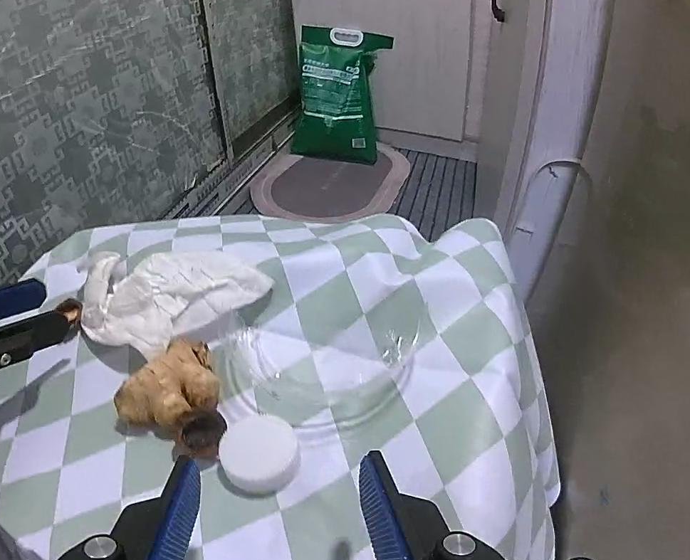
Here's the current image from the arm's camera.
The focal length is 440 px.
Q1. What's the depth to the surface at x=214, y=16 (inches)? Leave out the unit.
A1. 35.1

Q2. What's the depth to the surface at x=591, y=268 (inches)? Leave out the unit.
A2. 13.1

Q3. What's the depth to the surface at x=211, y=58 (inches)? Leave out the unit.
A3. 34.4

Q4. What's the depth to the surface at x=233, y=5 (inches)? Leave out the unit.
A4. 37.5

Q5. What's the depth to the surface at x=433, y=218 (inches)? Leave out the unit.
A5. 42.8

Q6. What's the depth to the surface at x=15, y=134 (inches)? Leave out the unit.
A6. 17.8

